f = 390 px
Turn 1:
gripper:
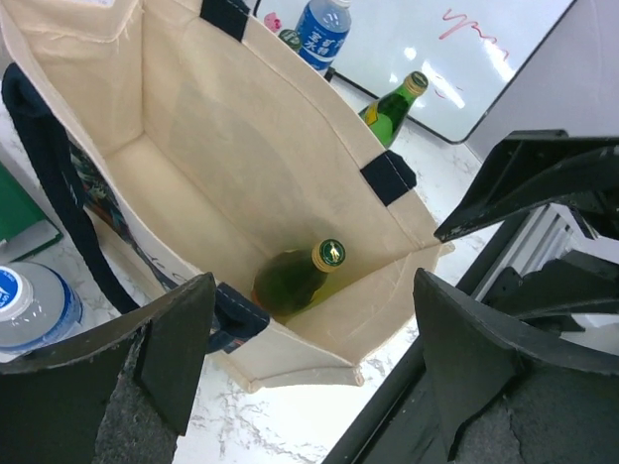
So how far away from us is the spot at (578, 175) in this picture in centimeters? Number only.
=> 18.9
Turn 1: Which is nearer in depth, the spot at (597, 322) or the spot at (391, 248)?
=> spot at (391, 248)
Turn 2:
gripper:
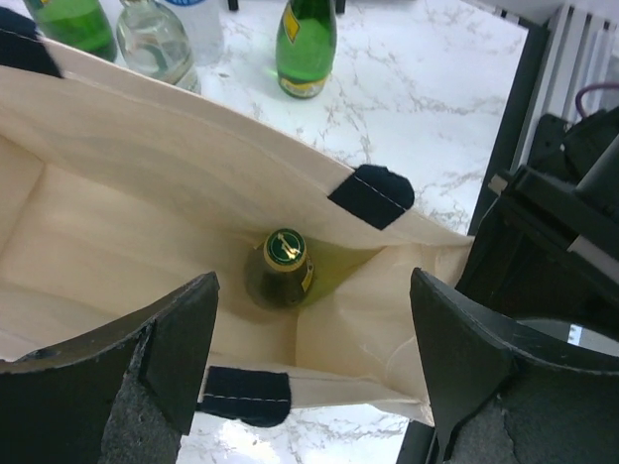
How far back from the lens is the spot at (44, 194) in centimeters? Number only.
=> 40.0
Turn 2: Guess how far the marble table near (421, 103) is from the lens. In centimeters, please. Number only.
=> 51.4
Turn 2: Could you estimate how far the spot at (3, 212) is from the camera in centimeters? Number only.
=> 35.0
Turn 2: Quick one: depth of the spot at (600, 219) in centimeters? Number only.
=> 14.5
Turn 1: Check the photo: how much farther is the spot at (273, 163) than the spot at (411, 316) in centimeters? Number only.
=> 12.2
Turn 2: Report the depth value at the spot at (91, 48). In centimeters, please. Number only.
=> 44.1
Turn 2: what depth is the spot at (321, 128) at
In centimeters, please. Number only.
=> 48.9
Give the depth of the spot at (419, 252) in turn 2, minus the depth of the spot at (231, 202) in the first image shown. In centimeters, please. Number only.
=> -24.3
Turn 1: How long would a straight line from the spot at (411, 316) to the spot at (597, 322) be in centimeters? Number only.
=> 33.6
